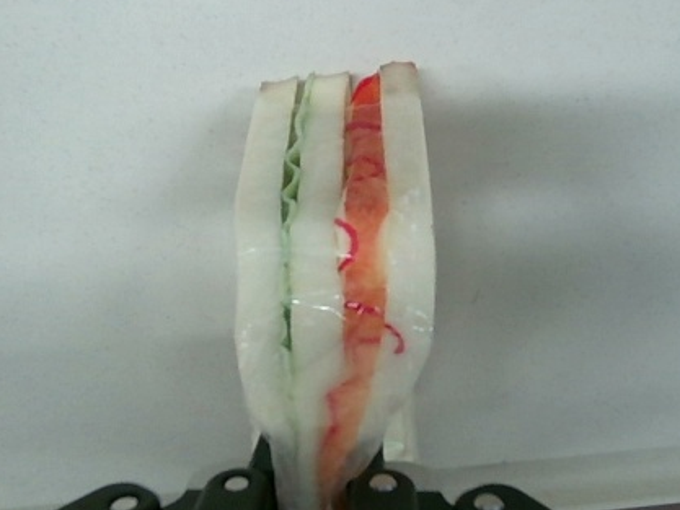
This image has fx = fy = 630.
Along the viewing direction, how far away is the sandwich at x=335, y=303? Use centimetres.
14.2

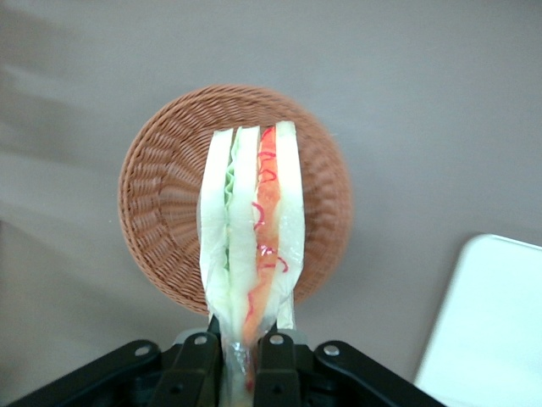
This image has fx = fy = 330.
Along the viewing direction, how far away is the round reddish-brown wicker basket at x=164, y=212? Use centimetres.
45.7

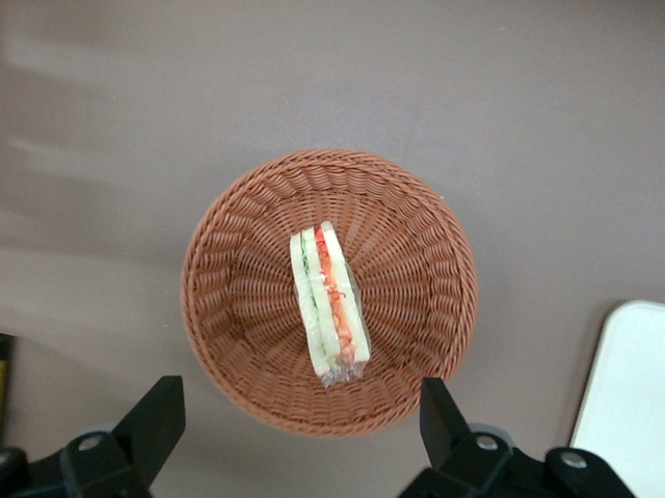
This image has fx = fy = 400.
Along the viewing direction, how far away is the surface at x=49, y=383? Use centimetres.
47.5

